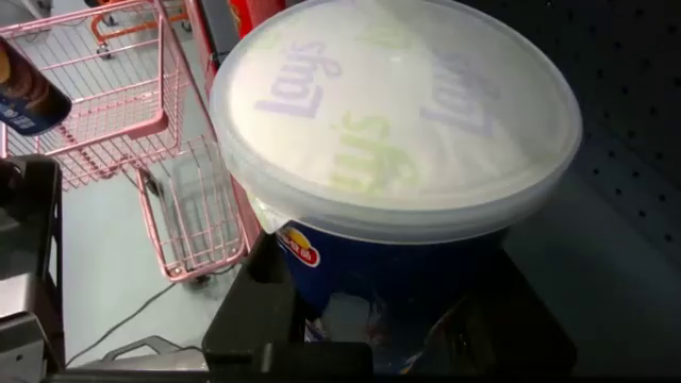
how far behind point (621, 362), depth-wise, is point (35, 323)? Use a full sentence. In this image, point (35, 323) is behind point (621, 362) by roughly 14.0 cm.
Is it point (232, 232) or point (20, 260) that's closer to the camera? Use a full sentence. Looking at point (232, 232) and point (20, 260), the camera sits closer to point (20, 260).
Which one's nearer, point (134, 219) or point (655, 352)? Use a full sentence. Between point (134, 219) and point (655, 352), the lens is nearest to point (655, 352).
